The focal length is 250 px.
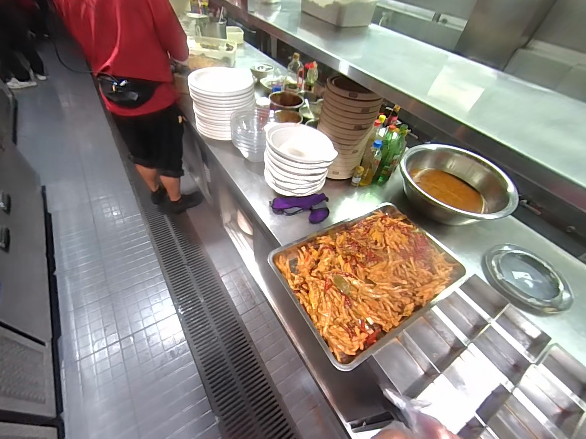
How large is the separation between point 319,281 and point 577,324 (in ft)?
3.015

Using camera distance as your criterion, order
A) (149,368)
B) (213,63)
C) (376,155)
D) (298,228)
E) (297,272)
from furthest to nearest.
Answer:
1. (213,63)
2. (149,368)
3. (376,155)
4. (298,228)
5. (297,272)

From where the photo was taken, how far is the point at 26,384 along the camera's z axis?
0.968 metres

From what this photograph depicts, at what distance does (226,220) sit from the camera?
173.6 cm

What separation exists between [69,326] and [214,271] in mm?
799

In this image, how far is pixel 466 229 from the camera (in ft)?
3.579

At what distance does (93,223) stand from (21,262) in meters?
0.690

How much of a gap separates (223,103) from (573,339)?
165.5cm

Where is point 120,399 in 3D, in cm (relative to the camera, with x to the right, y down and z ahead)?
(-82.4, 86.4, 121.5)

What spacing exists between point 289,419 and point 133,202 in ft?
6.493

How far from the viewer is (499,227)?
3.840 ft

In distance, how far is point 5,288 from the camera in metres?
1.115

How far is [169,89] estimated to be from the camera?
148.1cm

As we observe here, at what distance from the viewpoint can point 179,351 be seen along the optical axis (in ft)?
4.555

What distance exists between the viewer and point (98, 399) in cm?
119.6

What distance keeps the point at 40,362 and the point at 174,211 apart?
3.909ft

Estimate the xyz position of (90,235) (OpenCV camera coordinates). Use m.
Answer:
(-1.449, 0.115, 1.815)

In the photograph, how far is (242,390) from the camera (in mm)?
1246

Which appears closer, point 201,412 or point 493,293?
point 493,293

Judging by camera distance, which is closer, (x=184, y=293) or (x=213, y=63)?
(x=184, y=293)

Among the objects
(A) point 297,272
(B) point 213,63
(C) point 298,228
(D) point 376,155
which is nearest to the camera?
(A) point 297,272

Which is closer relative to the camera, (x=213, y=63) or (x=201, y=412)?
(x=201, y=412)

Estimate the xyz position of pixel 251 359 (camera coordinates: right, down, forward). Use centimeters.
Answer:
(-22.4, 76.6, 138.8)
